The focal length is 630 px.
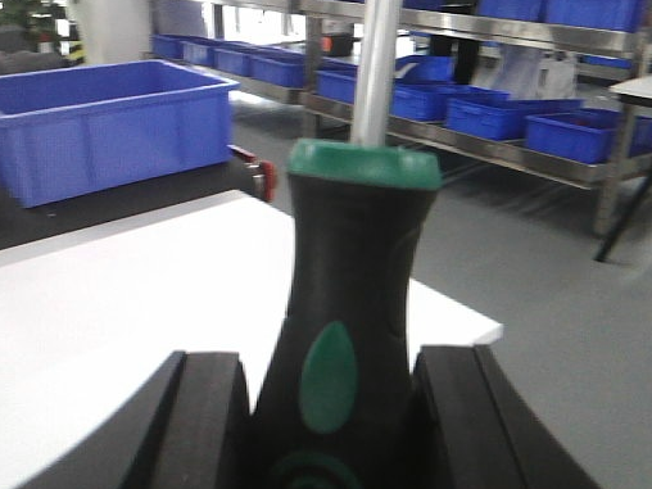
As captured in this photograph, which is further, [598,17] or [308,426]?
[598,17]

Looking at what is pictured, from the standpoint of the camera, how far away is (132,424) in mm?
88

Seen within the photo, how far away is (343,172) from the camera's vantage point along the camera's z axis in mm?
98

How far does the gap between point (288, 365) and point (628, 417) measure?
6.277 ft

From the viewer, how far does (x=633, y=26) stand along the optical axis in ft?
7.826

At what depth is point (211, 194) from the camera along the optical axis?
4.224 ft

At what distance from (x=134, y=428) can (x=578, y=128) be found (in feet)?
9.013

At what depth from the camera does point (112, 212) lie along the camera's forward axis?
3.851 feet

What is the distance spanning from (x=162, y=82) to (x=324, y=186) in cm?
150.1

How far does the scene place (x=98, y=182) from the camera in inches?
46.45

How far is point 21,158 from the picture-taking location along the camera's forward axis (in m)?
1.076

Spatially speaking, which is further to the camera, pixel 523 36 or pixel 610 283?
pixel 523 36

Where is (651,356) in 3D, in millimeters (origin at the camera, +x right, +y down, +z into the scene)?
(1021, 350, 2004)

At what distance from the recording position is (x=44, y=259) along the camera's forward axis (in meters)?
1.034

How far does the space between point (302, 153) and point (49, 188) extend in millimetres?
1134

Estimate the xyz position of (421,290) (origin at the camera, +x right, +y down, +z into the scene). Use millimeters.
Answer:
(144, 70, 952)

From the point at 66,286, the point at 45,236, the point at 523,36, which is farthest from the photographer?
the point at 523,36

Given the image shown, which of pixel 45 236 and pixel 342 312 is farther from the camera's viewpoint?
pixel 45 236

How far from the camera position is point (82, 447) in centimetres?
8.5

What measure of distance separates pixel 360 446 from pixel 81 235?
110.7 cm

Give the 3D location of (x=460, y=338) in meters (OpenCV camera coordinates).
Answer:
(0.177, 0.124, 0.838)

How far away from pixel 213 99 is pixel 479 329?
2.362 feet

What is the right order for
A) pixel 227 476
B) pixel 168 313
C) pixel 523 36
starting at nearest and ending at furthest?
pixel 227 476 < pixel 168 313 < pixel 523 36
